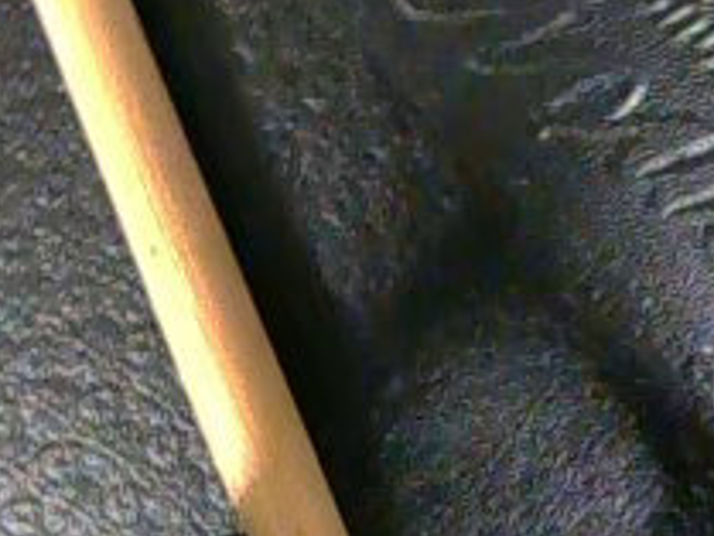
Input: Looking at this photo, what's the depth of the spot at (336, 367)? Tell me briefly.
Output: Close to 91 mm.
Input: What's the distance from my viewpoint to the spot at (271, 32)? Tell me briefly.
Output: The depth is 85 mm.
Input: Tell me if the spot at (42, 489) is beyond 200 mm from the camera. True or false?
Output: false
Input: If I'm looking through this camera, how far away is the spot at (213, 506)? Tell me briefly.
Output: Looks like 100 mm.
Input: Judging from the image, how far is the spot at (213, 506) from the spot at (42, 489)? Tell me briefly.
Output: It's about 14 mm.
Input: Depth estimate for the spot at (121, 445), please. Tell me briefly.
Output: Estimated at 97 mm.
